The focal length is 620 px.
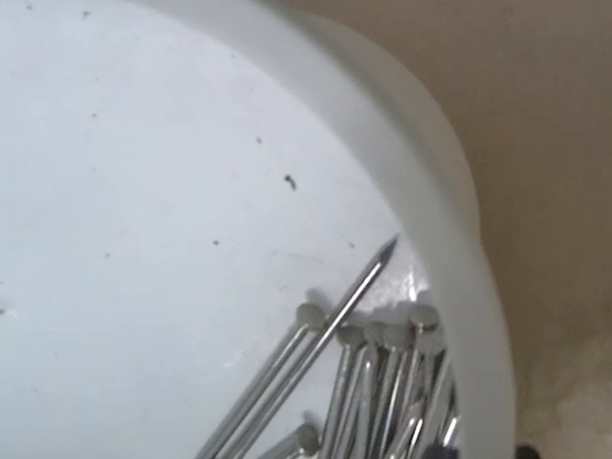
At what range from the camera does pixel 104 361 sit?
0.574 feet

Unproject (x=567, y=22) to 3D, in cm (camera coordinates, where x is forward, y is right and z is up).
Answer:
(12.7, 5.8, 4.3)

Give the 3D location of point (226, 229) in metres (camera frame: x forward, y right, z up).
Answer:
(0.146, -0.015, 0.001)

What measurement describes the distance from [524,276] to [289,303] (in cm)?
5.4

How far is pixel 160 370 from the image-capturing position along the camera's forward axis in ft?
0.560

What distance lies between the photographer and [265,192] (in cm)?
13.8

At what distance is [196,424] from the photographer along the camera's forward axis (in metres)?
0.174

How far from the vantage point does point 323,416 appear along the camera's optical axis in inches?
6.31

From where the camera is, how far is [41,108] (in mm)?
144

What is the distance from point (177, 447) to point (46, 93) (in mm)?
87

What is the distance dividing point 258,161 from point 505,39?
0.202 ft

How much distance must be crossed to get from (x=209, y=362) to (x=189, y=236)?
3.2cm

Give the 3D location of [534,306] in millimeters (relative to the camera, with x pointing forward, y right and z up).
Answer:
(137, 52, -17)

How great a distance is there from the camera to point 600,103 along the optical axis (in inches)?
4.88

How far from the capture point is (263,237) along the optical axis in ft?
0.473

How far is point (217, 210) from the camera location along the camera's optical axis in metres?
0.145
